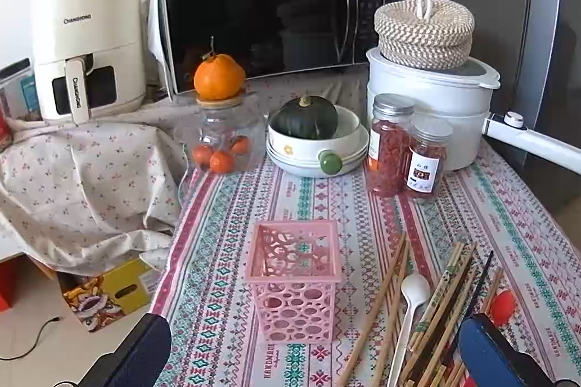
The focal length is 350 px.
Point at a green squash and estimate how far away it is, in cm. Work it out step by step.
Pixel: (310, 118)
Endpoints: (271, 117), (338, 117)
Apparent size = 338 - 271 = 67 px
True size ~ 10.8 cm
Depth = focal length * true size / apparent size = 350 * 10.8 / 67 = 56.4 cm
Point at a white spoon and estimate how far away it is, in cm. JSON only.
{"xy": [416, 288], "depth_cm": 36.5}
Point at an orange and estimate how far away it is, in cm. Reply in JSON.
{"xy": [222, 161], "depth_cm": 55.2}
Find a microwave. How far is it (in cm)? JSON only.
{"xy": [282, 9], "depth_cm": 55.7}
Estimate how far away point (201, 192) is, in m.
0.522
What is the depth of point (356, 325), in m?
0.342
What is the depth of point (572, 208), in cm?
102.0
